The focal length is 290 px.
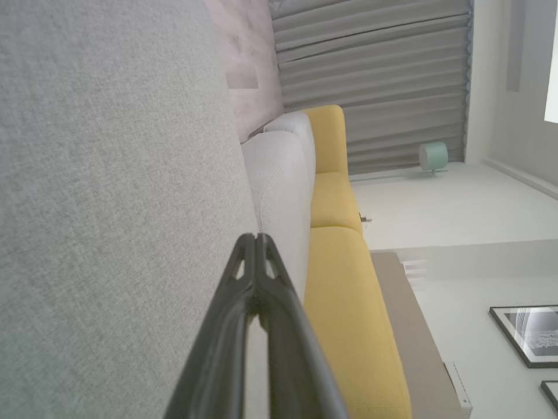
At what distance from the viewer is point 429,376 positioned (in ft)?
3.715

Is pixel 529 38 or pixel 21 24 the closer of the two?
pixel 21 24

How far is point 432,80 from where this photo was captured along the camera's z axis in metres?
3.420

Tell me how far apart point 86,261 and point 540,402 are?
184.6 centimetres

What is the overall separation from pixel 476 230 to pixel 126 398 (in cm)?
248.3

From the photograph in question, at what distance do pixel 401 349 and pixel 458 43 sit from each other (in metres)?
3.445

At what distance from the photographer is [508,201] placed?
2.494 m

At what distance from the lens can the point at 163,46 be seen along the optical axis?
0.221 metres

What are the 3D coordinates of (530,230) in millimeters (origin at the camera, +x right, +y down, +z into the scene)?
(1723, 143, 2023)

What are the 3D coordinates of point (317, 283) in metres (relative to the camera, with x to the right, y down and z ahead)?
(0.168, 0.331, 1.277)

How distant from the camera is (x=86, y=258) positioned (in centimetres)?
13.0

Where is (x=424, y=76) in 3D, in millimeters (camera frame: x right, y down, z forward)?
(1657, -1525, 3415)

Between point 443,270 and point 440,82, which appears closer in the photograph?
point 443,270

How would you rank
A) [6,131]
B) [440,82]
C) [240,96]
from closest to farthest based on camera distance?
[6,131] → [240,96] → [440,82]

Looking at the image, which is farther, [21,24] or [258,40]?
[258,40]

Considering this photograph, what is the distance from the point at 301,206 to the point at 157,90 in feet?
3.236

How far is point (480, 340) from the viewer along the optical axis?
158.0cm

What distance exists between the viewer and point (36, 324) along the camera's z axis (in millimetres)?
104

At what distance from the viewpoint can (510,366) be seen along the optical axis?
55.34 inches

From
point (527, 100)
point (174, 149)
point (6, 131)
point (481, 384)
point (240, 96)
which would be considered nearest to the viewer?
point (6, 131)

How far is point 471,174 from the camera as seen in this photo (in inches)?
128.85

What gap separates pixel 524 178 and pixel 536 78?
934 mm

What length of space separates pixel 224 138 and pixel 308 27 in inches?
143.20
